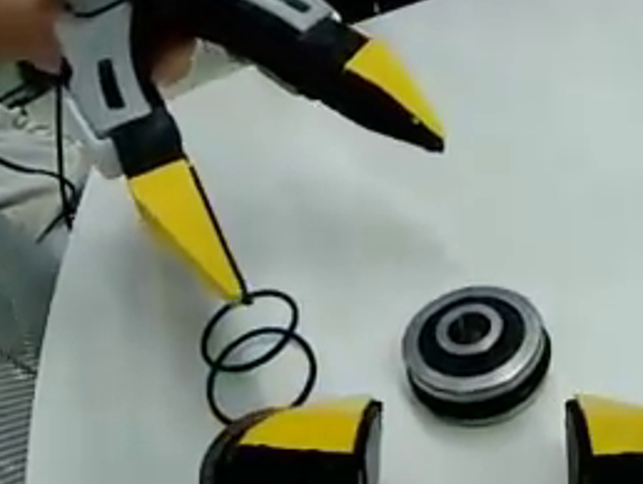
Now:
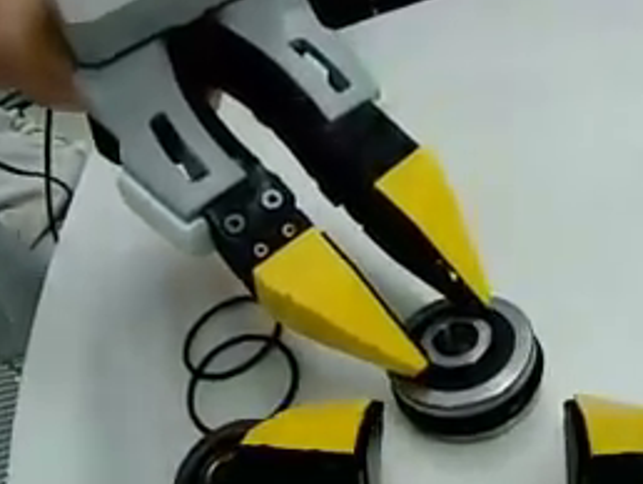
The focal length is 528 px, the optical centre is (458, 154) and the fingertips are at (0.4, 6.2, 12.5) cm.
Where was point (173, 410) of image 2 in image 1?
[193, 402]
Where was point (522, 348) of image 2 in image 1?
[531, 337]
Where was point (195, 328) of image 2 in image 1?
[213, 321]
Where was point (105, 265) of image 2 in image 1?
[120, 258]
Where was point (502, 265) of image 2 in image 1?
[512, 260]
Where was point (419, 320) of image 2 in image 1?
[435, 309]
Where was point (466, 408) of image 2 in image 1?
[477, 394]
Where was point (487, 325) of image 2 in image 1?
[498, 315]
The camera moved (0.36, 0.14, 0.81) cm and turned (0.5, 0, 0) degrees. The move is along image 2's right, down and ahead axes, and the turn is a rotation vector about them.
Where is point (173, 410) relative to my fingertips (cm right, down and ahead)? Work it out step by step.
Same point in image 1: (193, 402)
Lens distortion: too large to triangulate
Depth ≈ 14.8 cm
Right of the camera ≈ -9.9 cm
Down from the camera ≈ 8.9 cm
From the fingertips = (right, down, depth) − fingertips = (-9.9, 8.9, 14.8) − (0.4, 6.2, 12.5) = (-10.3, 2.7, 2.3) cm
Would closing now pinch that exact spot? no
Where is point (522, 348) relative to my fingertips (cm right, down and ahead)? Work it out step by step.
Same point in image 1: (531, 337)
Lens distortion: small
Corrected for the turn = (531, 337) rotated by (-0.5, 0, 0) degrees = (531, 342)
Disparity in x = 531 − 522 = 9 px, too small to triangulate
Depth ≈ 13.1 cm
Right of the camera ≈ 1.7 cm
Down from the camera ≈ 5.1 cm
From the fingertips = (right, down, depth) − fingertips = (1.7, 5.1, 13.1) − (0.4, 6.2, 12.5) = (1.3, -1.1, 0.6) cm
Would closing now pinch that exact spot? maybe
